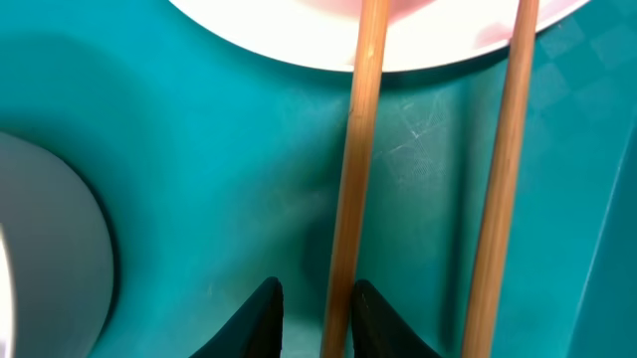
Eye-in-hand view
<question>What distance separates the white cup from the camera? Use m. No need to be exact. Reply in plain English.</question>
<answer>Close to 0.09 m.</answer>
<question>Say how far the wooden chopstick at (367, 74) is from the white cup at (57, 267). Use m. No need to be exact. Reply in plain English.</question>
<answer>Roughly 0.10 m.</answer>
